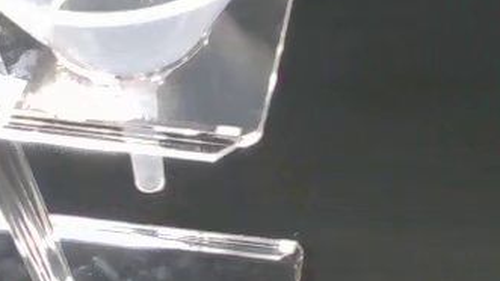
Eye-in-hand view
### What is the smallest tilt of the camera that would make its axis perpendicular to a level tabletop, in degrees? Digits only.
40

